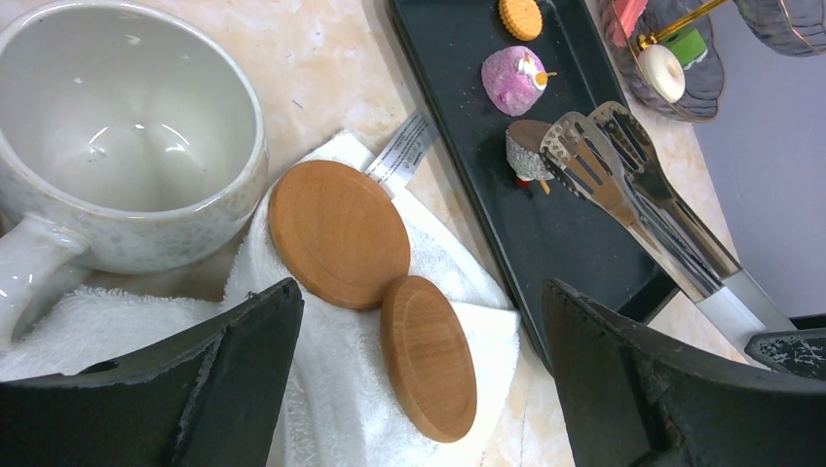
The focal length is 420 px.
**How far apart are the fingertips and the pink sweet seen at [508, 85], in millimetres? Digits only.**
243

**What is the lateral distance, with direction, from the gripper tips to the towel seen at [345, 427], in millimetres?**
left 28

**Looking at the image, is the black tray seen at [554, 238] situated on the gripper's left or right?**
right

**What's the sideways correction so the jaws line up with the mug seen at [132, 145], in millimetres?**
left 139

